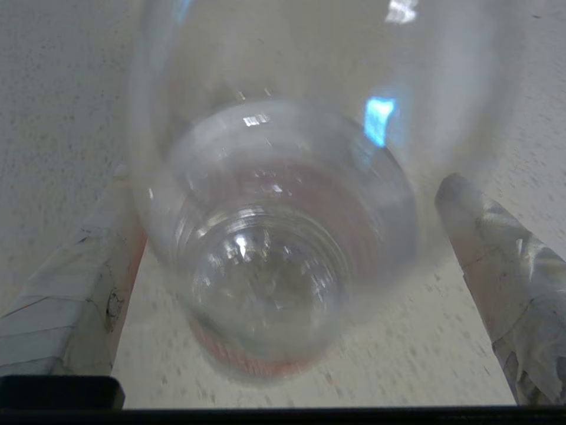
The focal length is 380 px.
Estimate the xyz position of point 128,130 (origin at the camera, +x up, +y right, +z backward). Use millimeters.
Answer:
(52, -99, -239)

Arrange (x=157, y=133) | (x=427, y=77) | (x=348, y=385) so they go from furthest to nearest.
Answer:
(x=427, y=77) > (x=157, y=133) > (x=348, y=385)

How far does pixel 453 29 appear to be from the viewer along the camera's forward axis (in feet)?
1.06

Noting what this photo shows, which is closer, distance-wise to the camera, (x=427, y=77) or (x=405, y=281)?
(x=405, y=281)

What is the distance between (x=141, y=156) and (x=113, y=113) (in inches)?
1.60

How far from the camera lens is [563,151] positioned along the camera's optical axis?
0.27 m

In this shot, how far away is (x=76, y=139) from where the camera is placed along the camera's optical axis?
23.2 cm

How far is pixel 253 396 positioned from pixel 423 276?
0.357 feet

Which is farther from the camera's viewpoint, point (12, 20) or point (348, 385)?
point (12, 20)

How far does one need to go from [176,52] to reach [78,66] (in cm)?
7.0

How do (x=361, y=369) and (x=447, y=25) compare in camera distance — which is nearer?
(x=361, y=369)

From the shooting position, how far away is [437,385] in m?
0.18

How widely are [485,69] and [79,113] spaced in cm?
30.5

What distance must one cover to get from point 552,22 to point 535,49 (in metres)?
0.05

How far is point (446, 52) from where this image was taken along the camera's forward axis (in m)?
0.31

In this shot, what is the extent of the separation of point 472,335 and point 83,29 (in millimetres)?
335

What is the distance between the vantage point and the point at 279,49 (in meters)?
0.29

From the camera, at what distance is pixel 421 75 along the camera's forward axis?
11.46 inches

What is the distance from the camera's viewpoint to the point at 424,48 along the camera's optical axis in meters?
0.30

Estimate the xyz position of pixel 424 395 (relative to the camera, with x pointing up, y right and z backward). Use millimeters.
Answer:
(-86, 66, -180)

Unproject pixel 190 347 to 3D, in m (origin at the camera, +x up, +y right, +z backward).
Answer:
(-0.064, -0.044, -0.178)

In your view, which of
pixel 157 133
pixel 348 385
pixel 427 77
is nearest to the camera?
pixel 348 385

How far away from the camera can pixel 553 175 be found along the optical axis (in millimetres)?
258
